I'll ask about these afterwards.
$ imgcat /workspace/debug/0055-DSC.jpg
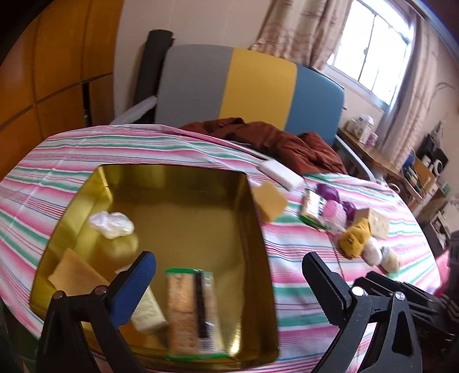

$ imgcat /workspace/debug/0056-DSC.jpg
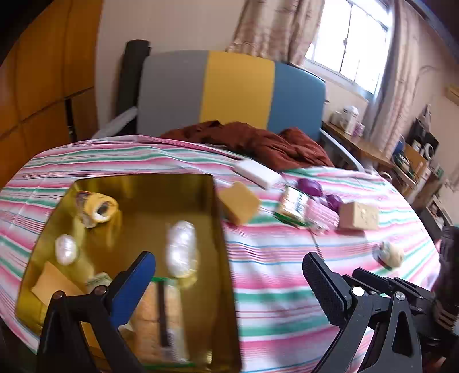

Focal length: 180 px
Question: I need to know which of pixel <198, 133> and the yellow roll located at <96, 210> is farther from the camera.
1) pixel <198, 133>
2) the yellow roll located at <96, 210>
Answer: 1

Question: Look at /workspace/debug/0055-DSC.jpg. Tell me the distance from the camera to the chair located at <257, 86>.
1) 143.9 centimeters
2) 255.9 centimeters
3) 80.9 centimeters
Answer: 3

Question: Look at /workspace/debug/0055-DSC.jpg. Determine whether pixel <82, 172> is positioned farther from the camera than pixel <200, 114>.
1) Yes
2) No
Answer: 2

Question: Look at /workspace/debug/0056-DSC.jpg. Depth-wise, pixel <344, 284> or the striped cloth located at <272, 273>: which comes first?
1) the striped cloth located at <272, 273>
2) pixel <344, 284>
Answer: 2

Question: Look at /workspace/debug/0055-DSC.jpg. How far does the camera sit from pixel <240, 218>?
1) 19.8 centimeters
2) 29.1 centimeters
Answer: 2

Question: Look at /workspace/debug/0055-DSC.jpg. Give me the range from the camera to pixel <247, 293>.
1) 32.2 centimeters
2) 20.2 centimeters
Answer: 2

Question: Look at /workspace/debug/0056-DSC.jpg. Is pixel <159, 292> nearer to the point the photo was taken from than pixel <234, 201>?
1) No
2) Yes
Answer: 2

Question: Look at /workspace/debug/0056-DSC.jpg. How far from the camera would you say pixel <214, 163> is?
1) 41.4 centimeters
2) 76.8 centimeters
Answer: 1

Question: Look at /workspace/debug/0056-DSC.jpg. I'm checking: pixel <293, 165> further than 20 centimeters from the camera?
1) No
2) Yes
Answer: 2

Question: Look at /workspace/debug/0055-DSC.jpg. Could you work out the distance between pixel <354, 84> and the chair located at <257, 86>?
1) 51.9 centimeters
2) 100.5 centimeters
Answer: 2

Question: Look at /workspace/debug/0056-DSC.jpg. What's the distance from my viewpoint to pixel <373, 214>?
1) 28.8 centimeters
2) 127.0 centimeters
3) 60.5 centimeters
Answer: 1

